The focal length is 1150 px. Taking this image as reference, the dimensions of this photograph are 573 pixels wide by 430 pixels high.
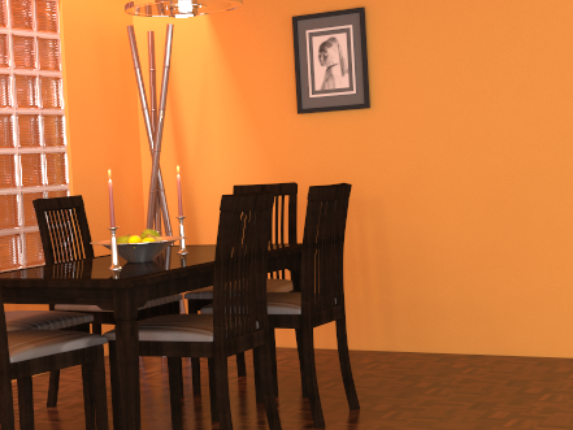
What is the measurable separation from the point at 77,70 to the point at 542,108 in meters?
2.12

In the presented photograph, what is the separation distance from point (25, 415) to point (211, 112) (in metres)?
2.40

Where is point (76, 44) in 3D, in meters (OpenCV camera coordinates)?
(-1.00, -0.81, 5.39)

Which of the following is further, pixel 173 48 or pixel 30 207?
pixel 173 48

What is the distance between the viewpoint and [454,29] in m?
5.07

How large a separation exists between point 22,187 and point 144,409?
51.8 inches

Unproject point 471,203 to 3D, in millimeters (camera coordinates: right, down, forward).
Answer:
(795, -52, 5090)

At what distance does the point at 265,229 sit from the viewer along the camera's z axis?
3540mm

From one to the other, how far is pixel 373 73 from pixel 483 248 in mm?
925

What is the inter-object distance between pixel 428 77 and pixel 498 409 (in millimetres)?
1697

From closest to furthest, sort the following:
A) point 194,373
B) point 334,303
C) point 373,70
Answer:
point 334,303 < point 194,373 < point 373,70

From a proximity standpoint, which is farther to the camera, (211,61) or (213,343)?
(211,61)

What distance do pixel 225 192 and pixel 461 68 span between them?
1.31 metres

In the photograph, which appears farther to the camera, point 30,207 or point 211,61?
point 211,61

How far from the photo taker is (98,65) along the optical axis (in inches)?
218

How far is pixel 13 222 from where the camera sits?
498cm

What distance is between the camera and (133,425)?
10.8 ft

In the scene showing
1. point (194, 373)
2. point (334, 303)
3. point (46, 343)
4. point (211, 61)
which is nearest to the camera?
point (46, 343)

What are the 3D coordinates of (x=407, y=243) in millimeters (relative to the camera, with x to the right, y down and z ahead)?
(536, 127, 5233)

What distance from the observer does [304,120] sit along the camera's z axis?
5.42 m

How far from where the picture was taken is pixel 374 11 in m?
5.23

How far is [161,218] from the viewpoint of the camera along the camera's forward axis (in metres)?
5.82

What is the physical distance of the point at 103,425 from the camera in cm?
341
